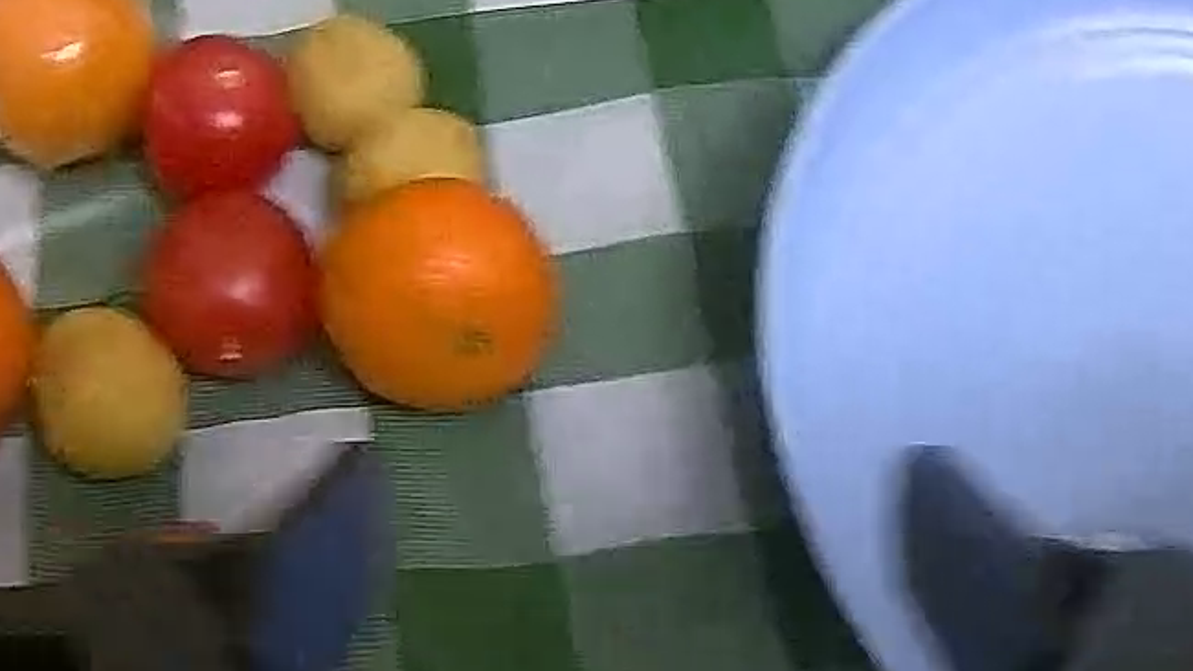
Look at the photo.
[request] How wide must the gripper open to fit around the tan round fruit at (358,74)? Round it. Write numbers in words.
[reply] two centimetres
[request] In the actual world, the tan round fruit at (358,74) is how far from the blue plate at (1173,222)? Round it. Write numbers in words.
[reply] sixteen centimetres
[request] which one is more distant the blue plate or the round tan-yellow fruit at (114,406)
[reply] the blue plate
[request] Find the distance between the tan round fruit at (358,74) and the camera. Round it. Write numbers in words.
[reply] twenty-four centimetres
